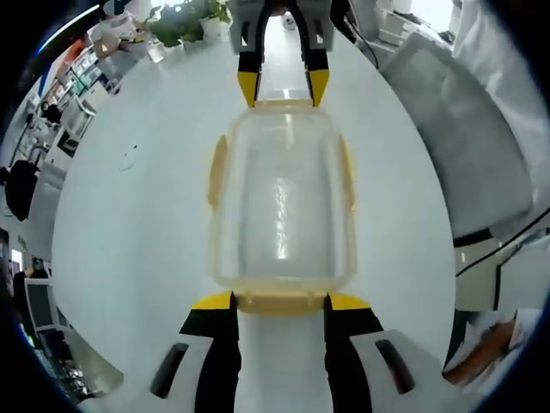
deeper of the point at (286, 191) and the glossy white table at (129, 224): The glossy white table at (129, 224).
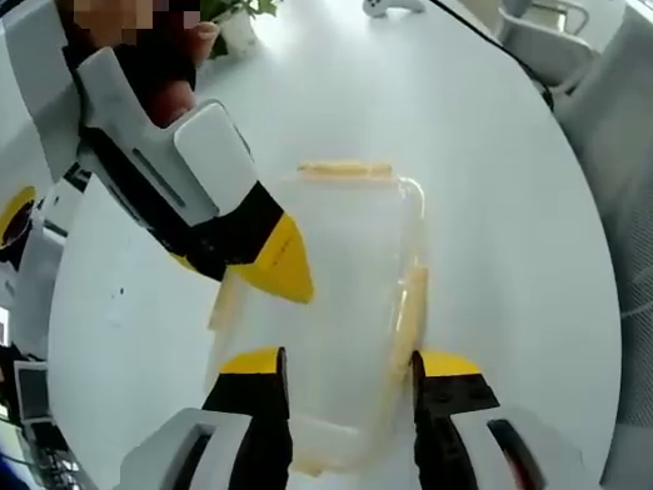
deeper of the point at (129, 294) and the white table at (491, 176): The point at (129, 294).
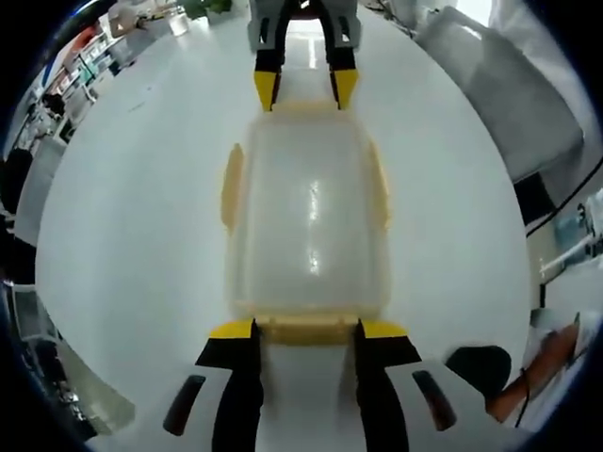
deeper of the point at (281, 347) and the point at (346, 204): The point at (346, 204).
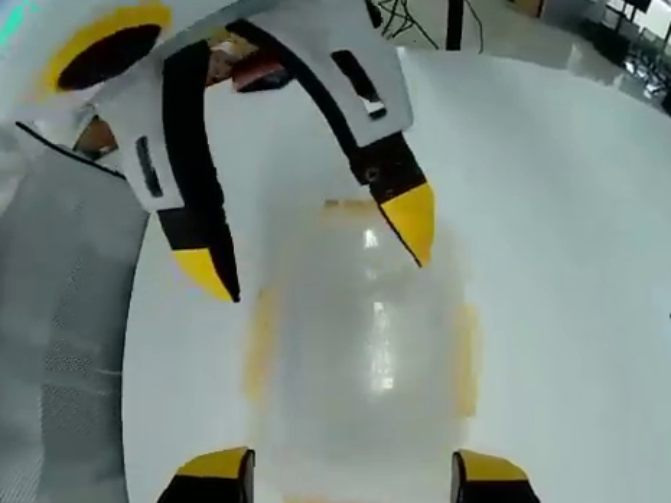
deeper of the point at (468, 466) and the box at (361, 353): The box at (361, 353).
